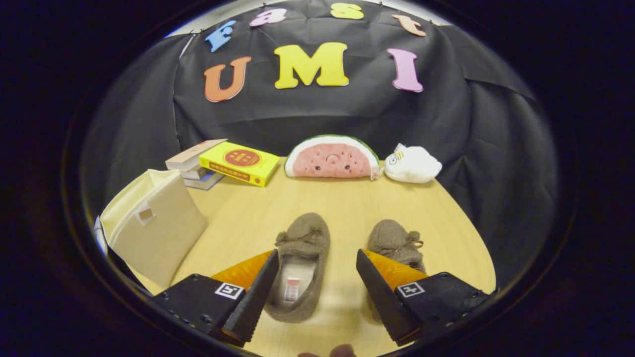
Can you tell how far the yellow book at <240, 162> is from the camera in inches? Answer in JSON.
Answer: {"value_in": 19.2}
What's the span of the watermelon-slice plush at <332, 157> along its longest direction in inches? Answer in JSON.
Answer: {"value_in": 10.9}
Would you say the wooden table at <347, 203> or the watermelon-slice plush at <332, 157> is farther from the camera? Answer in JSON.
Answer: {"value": "watermelon-slice plush"}
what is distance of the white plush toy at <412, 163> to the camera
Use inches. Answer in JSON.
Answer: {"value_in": 17.1}
